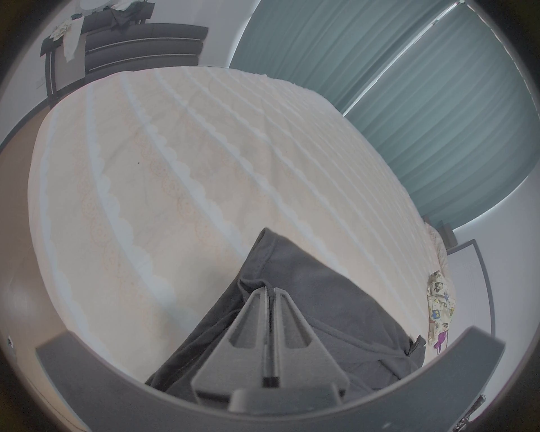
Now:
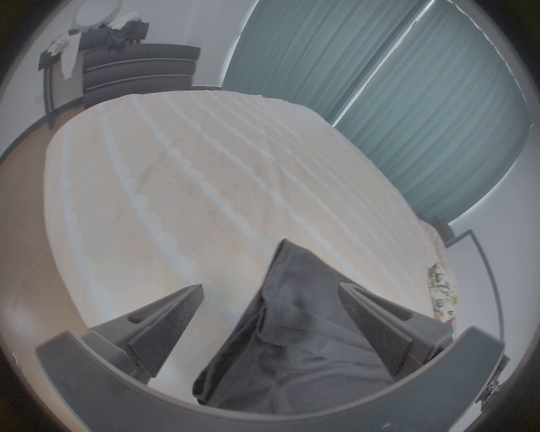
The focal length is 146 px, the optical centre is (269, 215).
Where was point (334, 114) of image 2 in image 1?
[345, 103]
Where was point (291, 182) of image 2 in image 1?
[285, 166]
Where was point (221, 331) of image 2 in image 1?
[174, 337]
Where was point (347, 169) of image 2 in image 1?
[354, 159]
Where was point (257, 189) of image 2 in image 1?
[241, 171]
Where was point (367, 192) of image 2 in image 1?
[373, 187]
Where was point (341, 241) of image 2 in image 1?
[338, 240]
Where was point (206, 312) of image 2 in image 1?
[157, 314]
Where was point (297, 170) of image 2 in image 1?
[295, 154]
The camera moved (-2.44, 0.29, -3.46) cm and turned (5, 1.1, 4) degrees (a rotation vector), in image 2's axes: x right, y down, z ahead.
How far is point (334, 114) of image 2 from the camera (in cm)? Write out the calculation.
Same point in image 1: (345, 103)
Lens distortion: too large to triangulate
Depth by eye ≈ 123.3 cm
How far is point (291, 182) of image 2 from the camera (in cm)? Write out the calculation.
Same point in image 1: (285, 166)
Lens distortion: small
Corrected for the turn = (285, 166) rotated by (-5, -1.1, -4) degrees = (279, 179)
Parallax in x = 279 - 291 = -12 px
Pixels from centre = 279 - 269 = 10 px
Depth = (focal length × move right - pixels from centre × move ahead) / parallax = (146 × (-2.44) - 10 × (-3.46)) / (-12) = (-356.24 - (-34.6)) / (-12) = -321.64 / (-12) = 26.8 cm
